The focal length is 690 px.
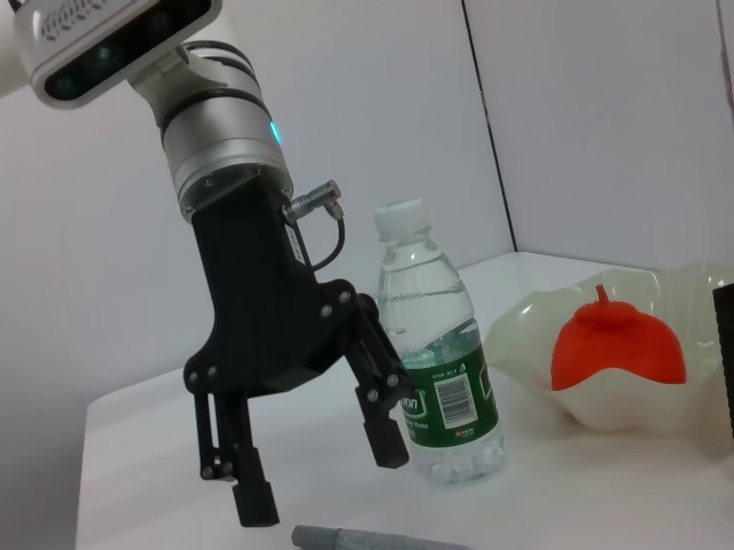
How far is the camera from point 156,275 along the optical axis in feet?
2.806

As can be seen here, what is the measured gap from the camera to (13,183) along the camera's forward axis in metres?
0.786

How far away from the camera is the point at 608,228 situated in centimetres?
80.7

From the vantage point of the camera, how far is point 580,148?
2.644ft

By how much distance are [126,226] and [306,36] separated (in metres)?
0.323

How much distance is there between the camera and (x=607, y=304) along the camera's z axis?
47.1cm

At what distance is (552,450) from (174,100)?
309 millimetres

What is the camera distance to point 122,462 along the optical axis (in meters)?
0.612

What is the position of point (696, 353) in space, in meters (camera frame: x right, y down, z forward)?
(0.237, 0.057, 0.516)

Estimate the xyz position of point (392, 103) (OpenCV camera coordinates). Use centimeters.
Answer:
(2.4, -22.9, 92.1)

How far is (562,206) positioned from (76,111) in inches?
23.18

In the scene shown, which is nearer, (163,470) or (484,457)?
(484,457)

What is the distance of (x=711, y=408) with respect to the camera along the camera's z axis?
0.407m

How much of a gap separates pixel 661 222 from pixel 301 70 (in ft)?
1.527

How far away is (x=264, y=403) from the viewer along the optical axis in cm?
66.2

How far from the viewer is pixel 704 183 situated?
654 millimetres

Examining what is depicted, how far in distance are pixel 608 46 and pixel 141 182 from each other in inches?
21.46

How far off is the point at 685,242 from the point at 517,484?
39.5 centimetres

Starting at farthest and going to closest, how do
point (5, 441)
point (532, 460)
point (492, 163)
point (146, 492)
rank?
point (492, 163), point (5, 441), point (146, 492), point (532, 460)

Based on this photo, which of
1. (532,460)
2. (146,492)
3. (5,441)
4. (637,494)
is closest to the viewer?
(637,494)

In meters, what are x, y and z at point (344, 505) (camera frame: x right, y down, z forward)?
(-0.019, 0.147, 0.447)

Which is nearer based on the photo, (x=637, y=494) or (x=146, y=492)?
(x=637, y=494)

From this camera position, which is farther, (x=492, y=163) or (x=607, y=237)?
(x=492, y=163)
